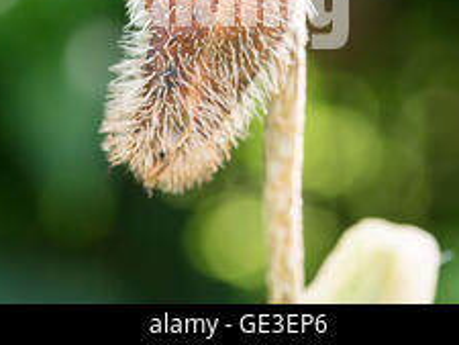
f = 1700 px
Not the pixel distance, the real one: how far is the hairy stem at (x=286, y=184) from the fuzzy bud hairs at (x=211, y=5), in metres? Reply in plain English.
Looks like 0.017 m.

